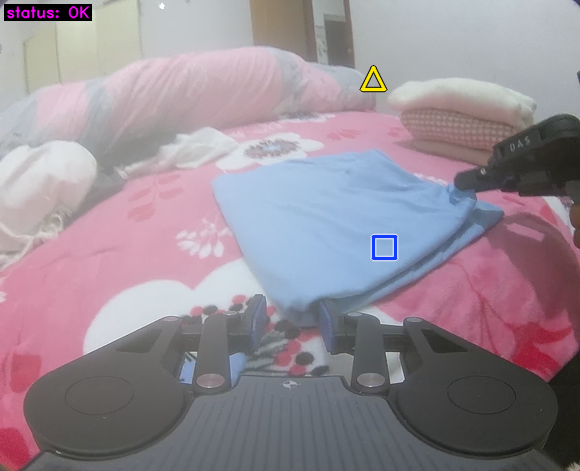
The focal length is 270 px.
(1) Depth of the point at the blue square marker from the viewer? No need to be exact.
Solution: 19 cm.
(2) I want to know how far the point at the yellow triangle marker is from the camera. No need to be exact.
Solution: 174 cm.
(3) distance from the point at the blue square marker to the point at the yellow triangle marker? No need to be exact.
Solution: 205 cm.
